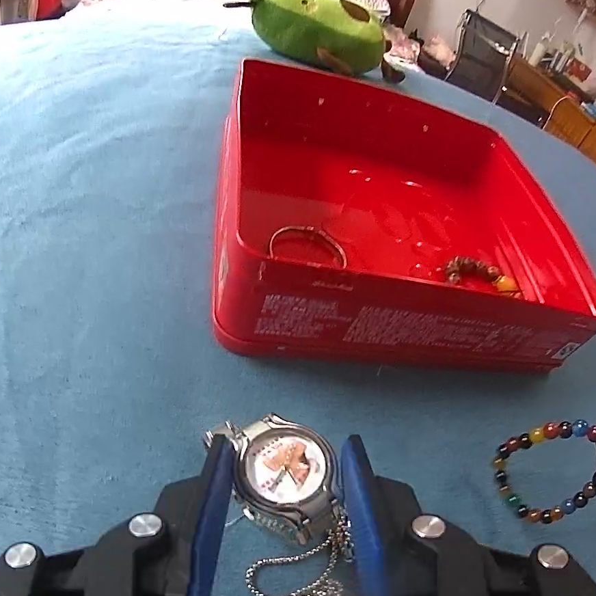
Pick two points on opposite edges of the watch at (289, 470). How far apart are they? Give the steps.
Actual size ≈ 3.1 cm
Edges: (238, 498), (330, 448)
Size in the image = sqrt((330 - 238)^2 + (498 - 448)^2) = 105 px
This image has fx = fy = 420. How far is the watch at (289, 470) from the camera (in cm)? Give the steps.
Depth = focal length * actual size / size in the image = 420 * 3.1 / 105 = 12.4 cm
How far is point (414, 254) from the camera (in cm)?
28.8
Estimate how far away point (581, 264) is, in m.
0.245
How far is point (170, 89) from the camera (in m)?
0.338
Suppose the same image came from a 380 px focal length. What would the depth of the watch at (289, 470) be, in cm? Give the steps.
Depth = focal length * actual size / size in the image = 380 * 3.1 / 105 = 11.2 cm
